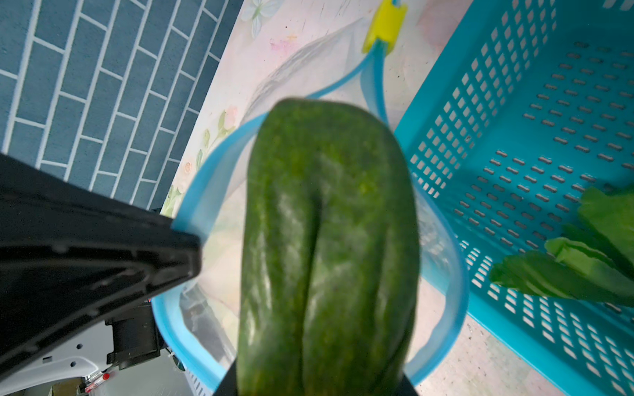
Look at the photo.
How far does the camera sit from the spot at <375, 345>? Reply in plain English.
About 60 mm.
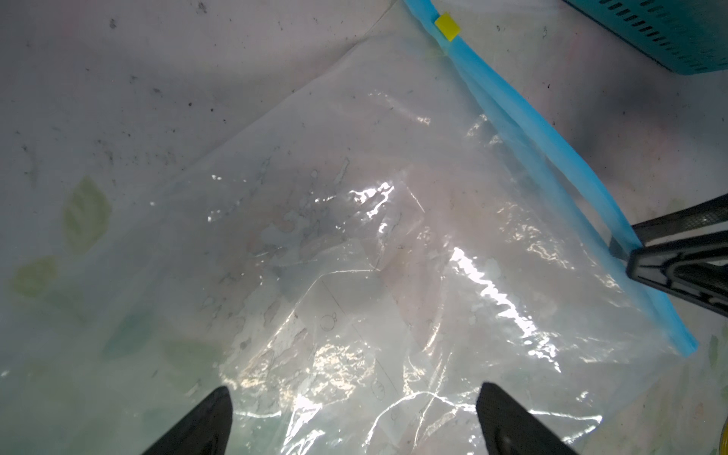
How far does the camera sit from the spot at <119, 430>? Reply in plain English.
About 124 mm.
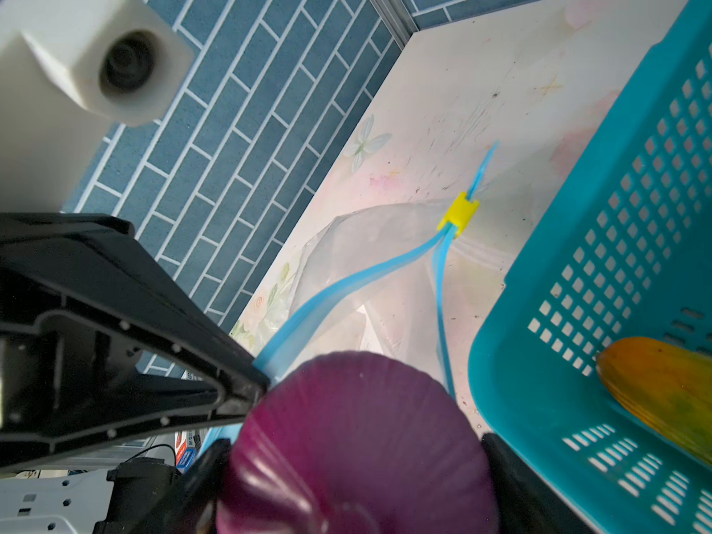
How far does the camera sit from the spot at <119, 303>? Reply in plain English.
About 84 mm.
